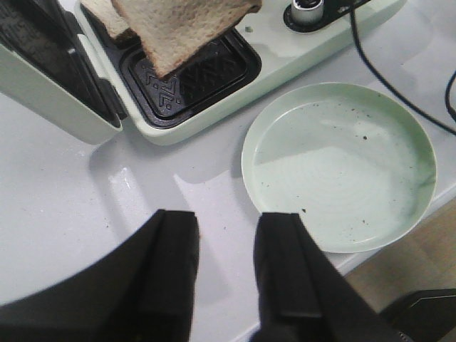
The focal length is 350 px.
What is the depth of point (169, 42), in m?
0.31
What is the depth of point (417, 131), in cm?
35.4
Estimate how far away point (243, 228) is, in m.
0.35
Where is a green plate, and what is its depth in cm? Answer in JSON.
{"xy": [341, 164], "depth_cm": 36.3}
